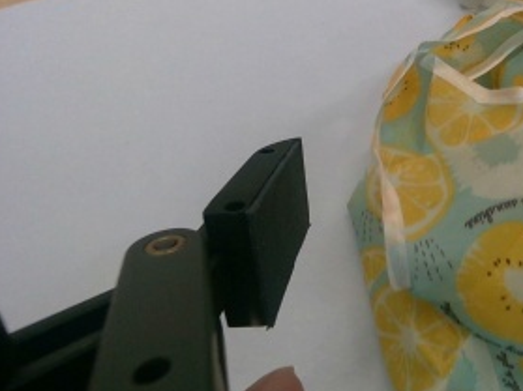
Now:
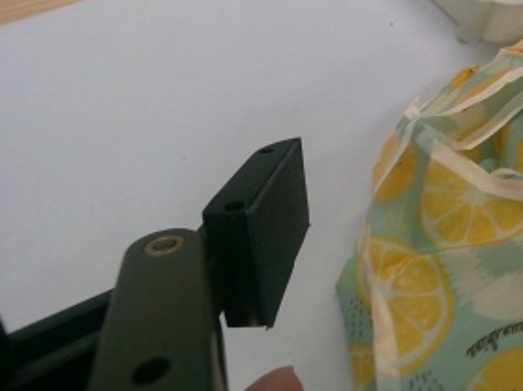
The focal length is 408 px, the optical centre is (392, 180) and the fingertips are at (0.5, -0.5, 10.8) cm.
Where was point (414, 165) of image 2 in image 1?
[418, 86]
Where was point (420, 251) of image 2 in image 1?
[425, 152]
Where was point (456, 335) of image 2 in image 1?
[456, 212]
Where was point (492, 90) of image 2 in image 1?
[488, 23]
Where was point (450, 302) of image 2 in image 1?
[451, 188]
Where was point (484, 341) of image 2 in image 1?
[481, 216]
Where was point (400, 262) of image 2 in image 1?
[406, 161]
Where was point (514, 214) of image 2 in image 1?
[508, 115]
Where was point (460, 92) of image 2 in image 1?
[460, 30]
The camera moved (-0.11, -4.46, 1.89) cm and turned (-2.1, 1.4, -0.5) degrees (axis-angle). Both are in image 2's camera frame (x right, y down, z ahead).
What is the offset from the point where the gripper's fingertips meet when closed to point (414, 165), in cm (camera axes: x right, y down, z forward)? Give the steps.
Same point in image 1: (418, 86)
Lens distortion: small
Corrected for the turn = (418, 86) rotated by (2.1, -1.4, 0.5) degrees = (409, 70)
Shift in y = 70 - 165 = -95 px
Pixels from centre = 70 - 180 = -110 px
Depth = (focal length * move down - pixels from centre * move ahead) / shift = (408 * (-4.46) - (-110) * 1.89) / (-95) = (-1819.68 - (-207.9)) / (-95) = -1611.78 / (-95) = 17.0 cm
Right of the camera = (x - centre x) * depth / focal length = (414 - 392) * 17.0 / 408 = 0.9 cm
Down from the camera = (y - centre y) * depth / focal length = (165 - 180) * 17.0 / 408 = -0.6 cm
From the fingertips = (right, down, depth) - fingertips = (0.9, -0.6, 17.0) - (0.5, -0.5, 10.8) = (0.4, -0.1, 6.2) cm
If I closed now, would that point be between the fingertips? no
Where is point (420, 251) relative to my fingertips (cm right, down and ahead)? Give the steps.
Same point in image 1: (425, 152)
Lens distortion: small
Corrected for the turn = (425, 152) rotated by (2.1, -1.4, 0.5) degrees = (415, 137)
Shift in y = 137 - 251 = -114 px
Pixels from centre = 137 - 180 = -43 px
Depth = (focal length * move down - pixels from centre * move ahead) / shift = (408 * (-4.46) - (-43) * 1.89) / (-114) = (-1819.68 - (-81.27)) / (-114) = -1738.41 / (-114) = 15.2 cm
Right of the camera = (x - centre x) * depth / focal length = (420 - 392) * 15.2 / 408 = 1.0 cm
Down from the camera = (y - centre y) * depth / focal length = (251 - 180) * 15.2 / 408 = 2.6 cm
From the fingertips = (right, down, depth) - fingertips = (1.0, 2.6, 15.2) - (0.5, -0.5, 10.8) = (0.5, 3.1, 4.4) cm
If I closed now, would that point be between the fingertips? no
